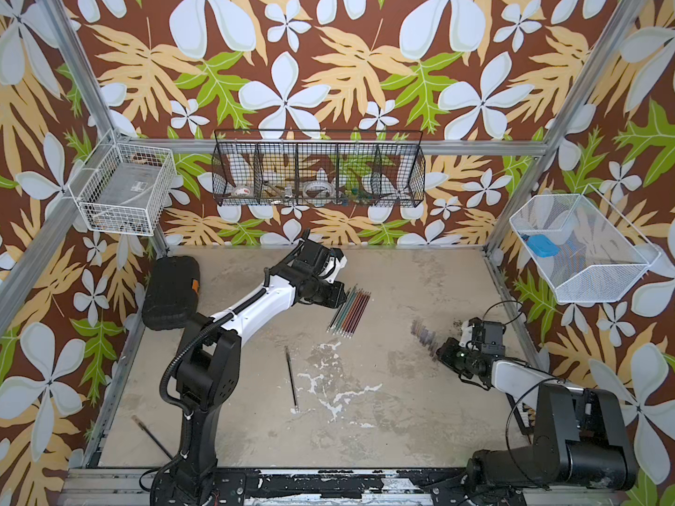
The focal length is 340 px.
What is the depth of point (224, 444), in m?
0.82
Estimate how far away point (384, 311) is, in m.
1.06
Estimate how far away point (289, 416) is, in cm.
86.5
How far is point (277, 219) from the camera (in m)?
1.19
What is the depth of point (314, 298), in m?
0.80
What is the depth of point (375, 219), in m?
1.18
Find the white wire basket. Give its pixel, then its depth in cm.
(116, 201), 83.0 cm
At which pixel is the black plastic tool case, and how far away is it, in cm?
(171, 295), 101.9 cm
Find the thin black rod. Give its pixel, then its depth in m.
(143, 427), 0.841 m
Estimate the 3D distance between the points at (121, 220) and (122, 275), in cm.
26.4
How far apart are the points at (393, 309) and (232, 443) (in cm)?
59.2
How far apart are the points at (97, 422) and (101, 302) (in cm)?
31.5
